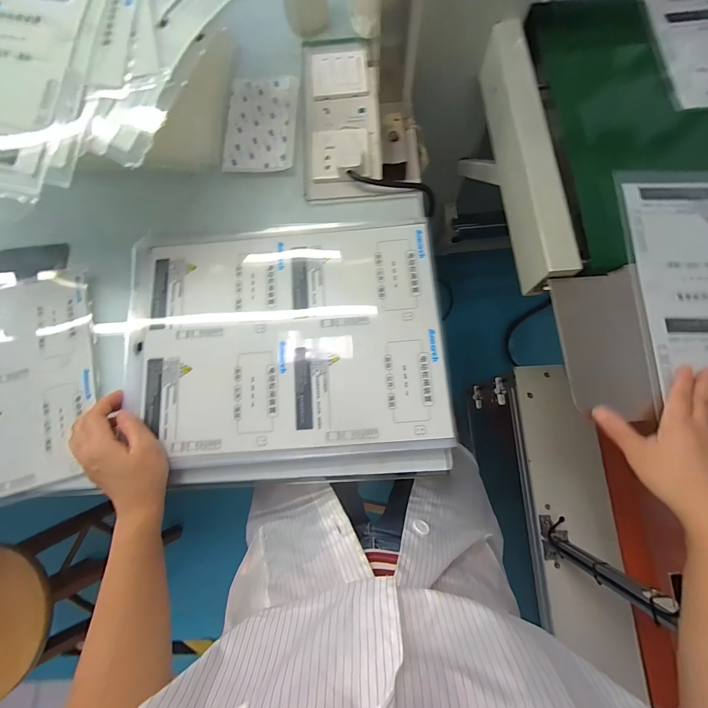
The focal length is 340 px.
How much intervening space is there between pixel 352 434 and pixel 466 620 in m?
0.190

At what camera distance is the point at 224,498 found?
1348 mm

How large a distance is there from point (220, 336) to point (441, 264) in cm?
102.9

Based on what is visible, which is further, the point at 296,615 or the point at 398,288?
the point at 398,288

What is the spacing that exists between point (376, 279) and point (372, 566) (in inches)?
12.58

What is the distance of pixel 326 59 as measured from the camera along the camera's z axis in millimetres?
530

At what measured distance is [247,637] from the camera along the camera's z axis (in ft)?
0.847

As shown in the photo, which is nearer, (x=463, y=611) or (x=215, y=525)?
(x=463, y=611)

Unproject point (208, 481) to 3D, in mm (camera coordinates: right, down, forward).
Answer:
(-177, 155, 411)

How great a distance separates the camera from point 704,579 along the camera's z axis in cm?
29.8

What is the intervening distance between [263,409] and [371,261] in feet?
0.747

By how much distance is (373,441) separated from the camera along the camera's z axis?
38.4 cm

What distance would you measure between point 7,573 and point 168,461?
32.34 inches

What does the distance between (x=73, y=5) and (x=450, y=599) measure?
66.1 centimetres

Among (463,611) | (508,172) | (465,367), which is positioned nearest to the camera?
(463,611)

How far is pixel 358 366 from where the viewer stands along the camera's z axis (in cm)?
40.0

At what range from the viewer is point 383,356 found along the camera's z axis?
0.401 metres

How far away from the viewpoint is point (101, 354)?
0.448 meters

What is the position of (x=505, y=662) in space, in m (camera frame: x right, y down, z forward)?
(0.099, 0.201, 0.221)

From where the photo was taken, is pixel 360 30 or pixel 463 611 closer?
pixel 463 611

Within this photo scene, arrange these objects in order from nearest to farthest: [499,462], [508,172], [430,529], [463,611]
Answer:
[463,611] → [430,529] → [508,172] → [499,462]

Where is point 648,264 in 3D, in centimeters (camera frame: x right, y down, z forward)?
(37.1, -11.2, 41.7)

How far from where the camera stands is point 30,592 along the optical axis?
2.786ft
